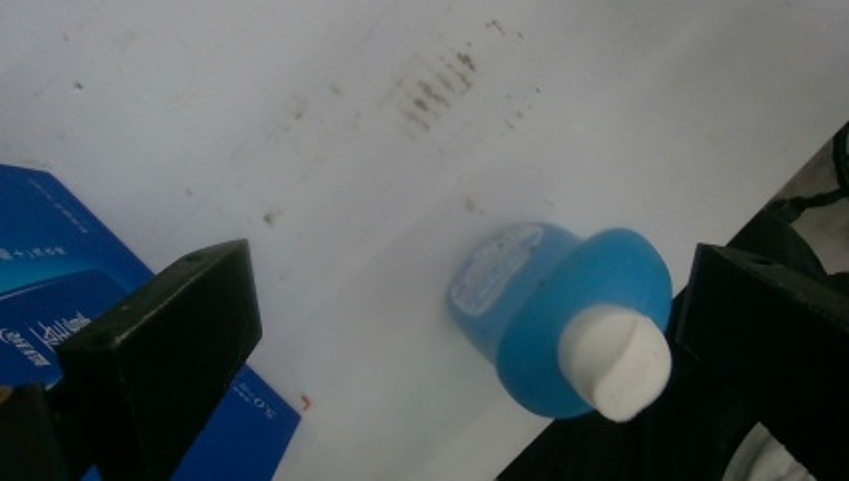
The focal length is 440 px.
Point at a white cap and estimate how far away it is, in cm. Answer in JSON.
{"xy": [613, 355], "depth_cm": 12.8}
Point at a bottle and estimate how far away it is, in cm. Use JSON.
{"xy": [561, 297], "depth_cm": 15.5}
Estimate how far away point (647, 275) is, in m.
0.160
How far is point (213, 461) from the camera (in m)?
0.215
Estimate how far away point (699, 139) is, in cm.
32.7
